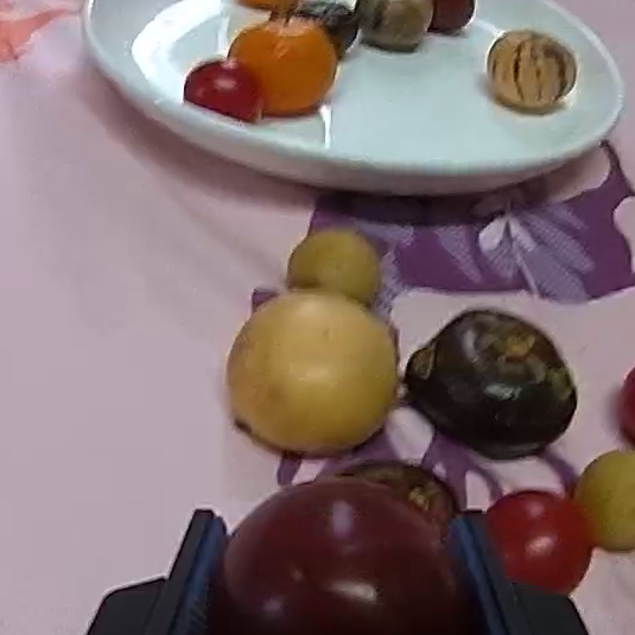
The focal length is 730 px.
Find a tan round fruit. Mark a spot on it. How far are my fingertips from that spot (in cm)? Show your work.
Where the fingertips would meet: at (333, 531), depth ≈ 13.1 cm
Tan round fruit: at (311, 367), depth ≈ 18.6 cm
Forward = object depth − fingertip depth = 18.6 − 13.1 = 5.5 cm
Right of the fingertips ≈ -0.6 cm
Down from the fingertips ≈ -2.8 cm
Total distance = √(forward² + right² + down²) = √(5.5² + (-0.6)² + (-2.8)²) = 6.2 cm
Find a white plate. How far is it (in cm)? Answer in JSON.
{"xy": [417, 121], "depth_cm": 31.2}
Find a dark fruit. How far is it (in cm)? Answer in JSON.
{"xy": [337, 603], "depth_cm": 8.8}
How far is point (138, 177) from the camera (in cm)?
26.1
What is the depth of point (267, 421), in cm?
18.8
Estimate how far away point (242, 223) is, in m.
0.253
